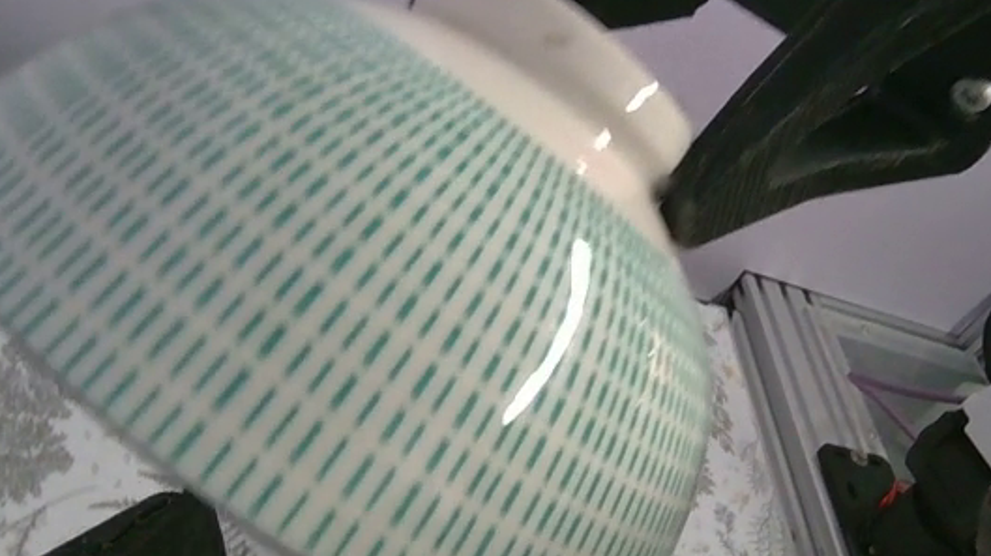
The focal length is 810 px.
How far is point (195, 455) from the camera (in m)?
0.063
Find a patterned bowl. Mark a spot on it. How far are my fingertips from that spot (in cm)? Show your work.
Where the fingertips would meet: pixel (594, 532), depth: about 9.5 cm
Patterned bowl: pixel (285, 204), depth: about 7.0 cm
Forward = object depth - fingertip depth = 7.0 - 9.5 = -2.5 cm
Right of the fingertips: about -2.7 cm
Down from the fingertips: about -3.7 cm
Straight-line distance = sqrt(forward^2 + right^2 + down^2) = sqrt((-2.5)^2 + (-2.7)^2 + (-3.7)^2) = 5.2 cm
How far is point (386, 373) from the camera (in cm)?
6.9
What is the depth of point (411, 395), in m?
0.069
